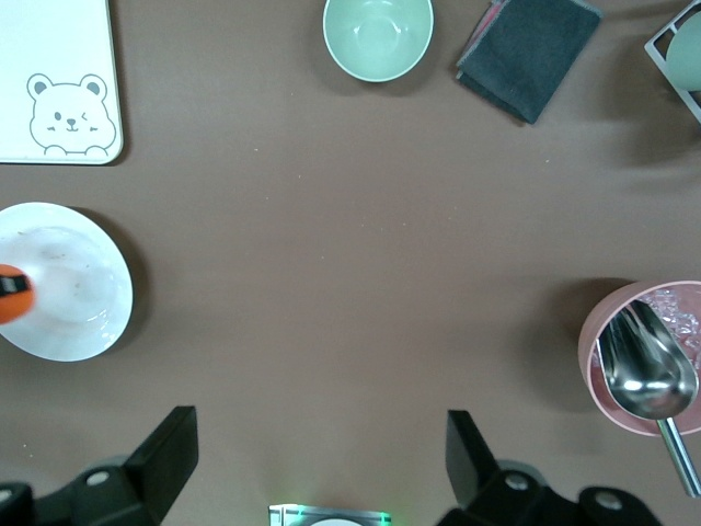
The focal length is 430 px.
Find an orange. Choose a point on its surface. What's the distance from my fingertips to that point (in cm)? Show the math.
Where the fingertips would meet: pixel (325, 419), depth ≈ 16.4 cm
Orange: pixel (9, 299), depth ≈ 52.2 cm
Ahead = object depth - fingertip depth = 52.2 - 16.4 = 35.8 cm
Right of the fingertips ≈ -41.7 cm
Down from the fingertips ≈ -1.6 cm
Total distance = √(ahead² + right² + down²) = √(35.8² + (-41.7)² + (-1.6)²) = 55.0 cm
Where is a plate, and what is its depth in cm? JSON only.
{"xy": [66, 301], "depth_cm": 60.6}
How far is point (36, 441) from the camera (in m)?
0.672
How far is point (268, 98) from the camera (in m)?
0.533
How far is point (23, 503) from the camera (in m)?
0.098
